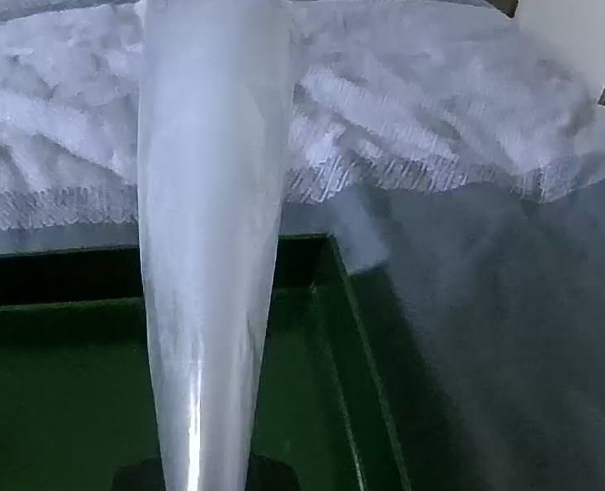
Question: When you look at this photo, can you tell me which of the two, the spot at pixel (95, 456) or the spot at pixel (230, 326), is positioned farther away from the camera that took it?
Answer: spot at pixel (95, 456)

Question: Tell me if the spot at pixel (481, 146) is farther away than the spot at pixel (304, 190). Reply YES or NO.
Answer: YES

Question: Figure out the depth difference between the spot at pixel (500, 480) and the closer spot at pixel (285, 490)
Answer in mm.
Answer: 79

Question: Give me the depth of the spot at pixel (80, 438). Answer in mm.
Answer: 160

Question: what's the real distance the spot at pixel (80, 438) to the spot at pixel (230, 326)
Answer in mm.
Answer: 104

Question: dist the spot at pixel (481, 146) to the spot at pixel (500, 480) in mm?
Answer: 228

